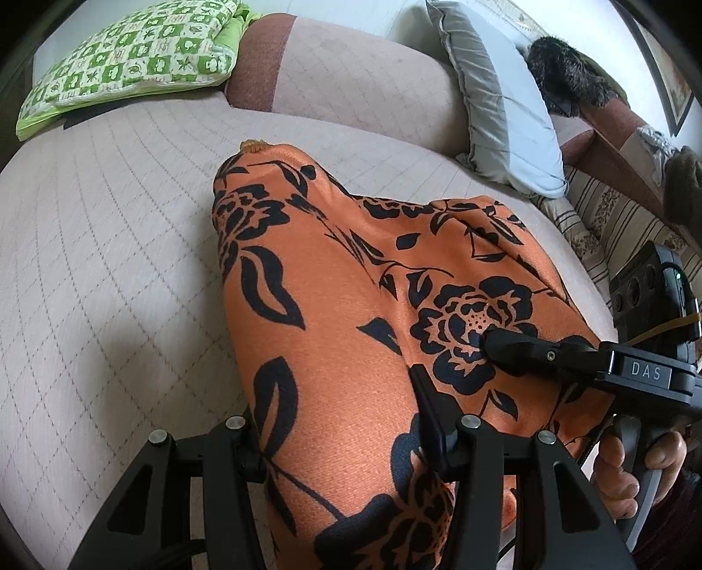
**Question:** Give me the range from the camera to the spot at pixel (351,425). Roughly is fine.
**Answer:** 0.07 m

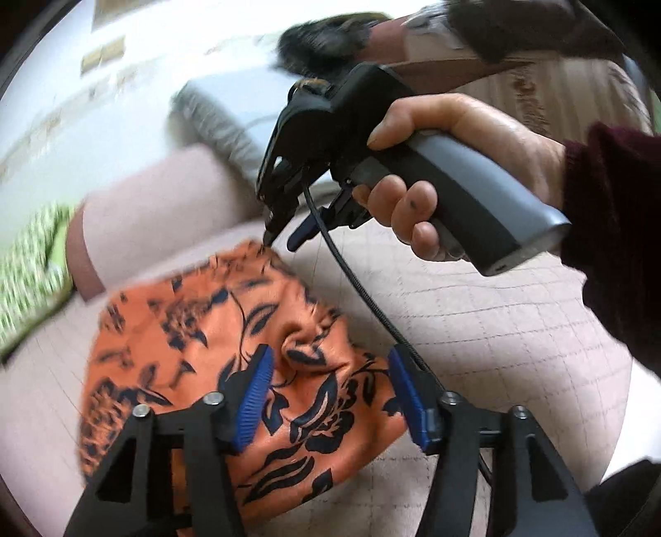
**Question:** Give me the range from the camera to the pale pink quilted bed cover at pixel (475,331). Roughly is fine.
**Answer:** 0.21 m

